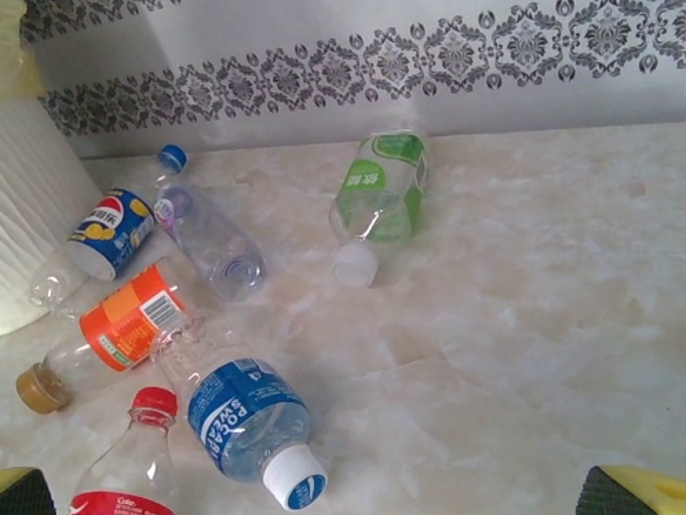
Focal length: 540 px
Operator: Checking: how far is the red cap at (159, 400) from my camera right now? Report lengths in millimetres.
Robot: 367 millimetres
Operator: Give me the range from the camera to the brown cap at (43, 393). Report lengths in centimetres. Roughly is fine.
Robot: 43 centimetres
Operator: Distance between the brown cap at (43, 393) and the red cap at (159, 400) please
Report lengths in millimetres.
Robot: 124 millimetres
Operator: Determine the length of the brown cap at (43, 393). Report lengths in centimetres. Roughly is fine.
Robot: 4 centimetres
